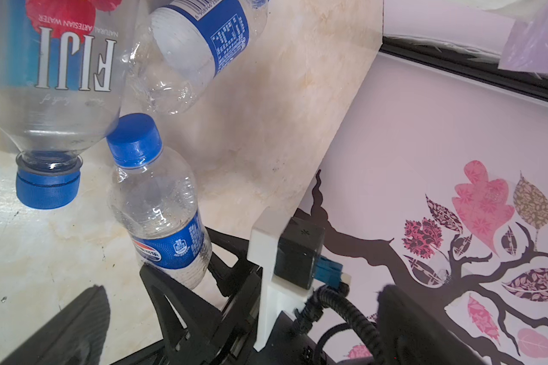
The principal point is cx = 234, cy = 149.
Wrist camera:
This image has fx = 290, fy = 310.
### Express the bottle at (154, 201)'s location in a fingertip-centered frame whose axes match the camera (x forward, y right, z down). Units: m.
(0.103, -0.058, -0.012)

